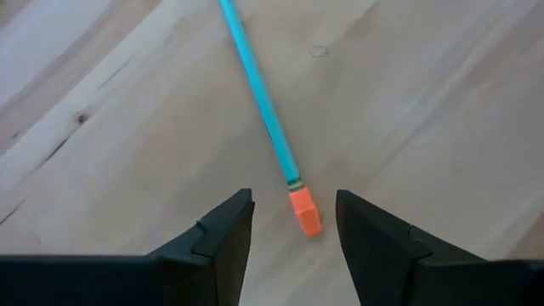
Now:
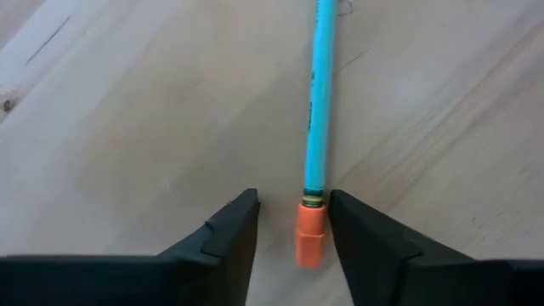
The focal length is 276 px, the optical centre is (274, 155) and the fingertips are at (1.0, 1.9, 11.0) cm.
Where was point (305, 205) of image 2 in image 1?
[296, 190]
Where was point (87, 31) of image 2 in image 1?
[143, 67]
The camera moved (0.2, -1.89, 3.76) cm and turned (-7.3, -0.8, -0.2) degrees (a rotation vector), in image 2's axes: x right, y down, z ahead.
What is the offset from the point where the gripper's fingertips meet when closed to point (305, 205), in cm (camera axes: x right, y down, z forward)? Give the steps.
Match in image 1: (296, 190)
Lens distortion: small
Without the rotation = (296, 190) rotated by (7.3, 0.8, 0.2) degrees = (300, 155)
Shift in y = 155 - 205 = -50 px
Pixels from centre = 155 - 155 = 0 px
Depth = (focal length * move down - pixels from centre * move ahead) / shift = (276 * (-1.89) - 0 * 3.76) / (-50) = (-521.64 - 0) / (-50) = -521.64 / (-50) = 10.4 cm
Right of the camera = (x - centre x) * depth / focal length = (305 - 274) * 10.4 / 276 = 1.2 cm
Down from the camera = (y - centre y) * depth / focal length = (205 - 155) * 10.4 / 276 = 1.9 cm
From the fingertips = (right, down, depth) - fingertips = (1.2, 1.9, 10.4) - (1.0, 1.9, 11.0) = (0.2, 0.0, -0.6) cm
Between the fingers? yes
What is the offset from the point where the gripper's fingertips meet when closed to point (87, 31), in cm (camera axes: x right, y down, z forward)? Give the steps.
Match in image 1: (143, 67)
Lens distortion: small
Without the rotation = (143, 67) rotated by (7.3, 0.8, 0.2) degrees = (142, 27)
Shift in x = 142 - 87 = 55 px
Pixels from centre = 142 - 274 = -132 px
Depth = (focal length * move right - pixels from centre * move ahead) / shift = (276 * 0.2 - (-132) * 3.76) / 55 = (55.2 - (-496.32)) / 55 = 551.52 / 55 = 10.0 cm
Right of the camera = (x - centre x) * depth / focal length = (87 - 274) * 10.0 / 276 = -6.8 cm
Down from the camera = (y - centre y) * depth / focal length = (31 - 155) * 10.0 / 276 = -4.5 cm
From the fingertips = (right, down, depth) - fingertips = (-6.8, -4.5, 10.0) - (1.0, 1.9, 11.0) = (-7.8, -6.4, -1.0) cm
Between the fingers? no
